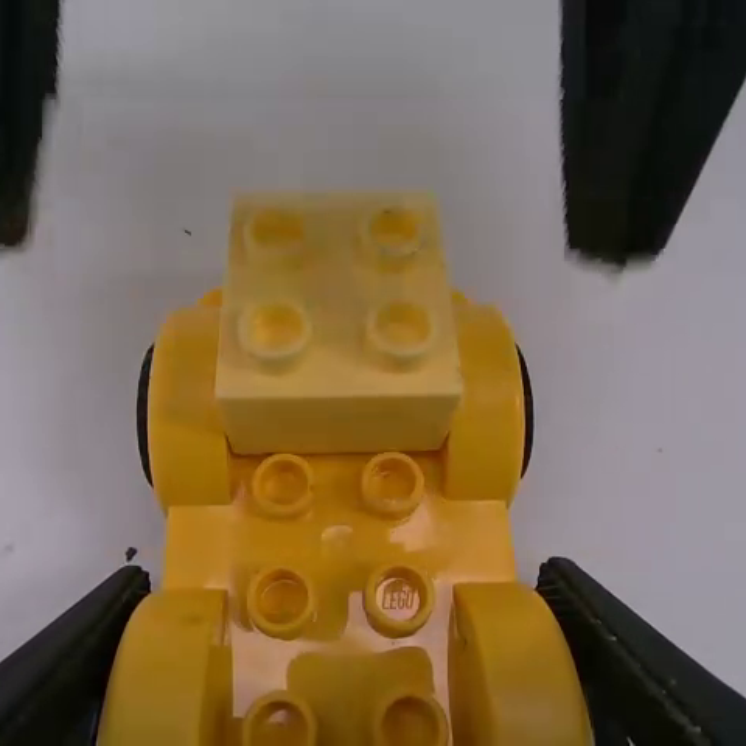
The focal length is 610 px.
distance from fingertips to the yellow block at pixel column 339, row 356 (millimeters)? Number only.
40
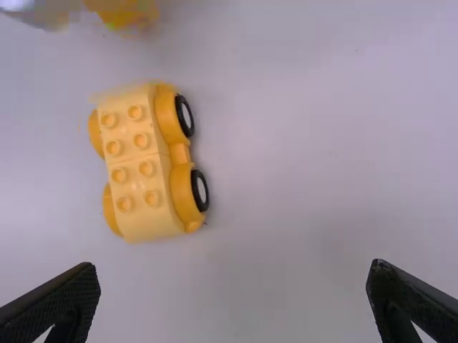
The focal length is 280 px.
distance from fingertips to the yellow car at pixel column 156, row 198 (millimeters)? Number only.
70
